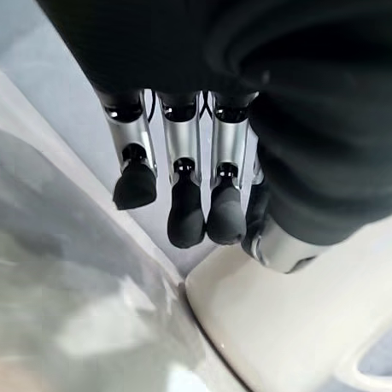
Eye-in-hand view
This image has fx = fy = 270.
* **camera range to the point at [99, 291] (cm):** 7.9
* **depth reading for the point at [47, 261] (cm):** 6.9
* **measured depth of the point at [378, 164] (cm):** 5.8
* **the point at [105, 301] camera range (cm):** 7.8
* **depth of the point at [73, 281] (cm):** 7.2
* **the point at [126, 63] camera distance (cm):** 7.3
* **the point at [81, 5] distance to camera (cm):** 6.0
